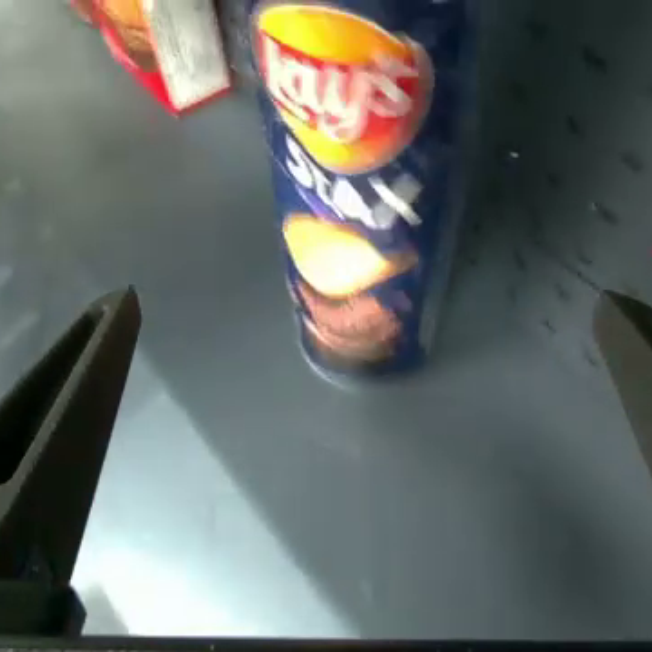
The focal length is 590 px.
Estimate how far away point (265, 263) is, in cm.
34.2
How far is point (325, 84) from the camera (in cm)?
15.9
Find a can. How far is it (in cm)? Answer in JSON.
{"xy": [361, 62], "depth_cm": 15.1}
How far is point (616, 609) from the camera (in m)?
0.238
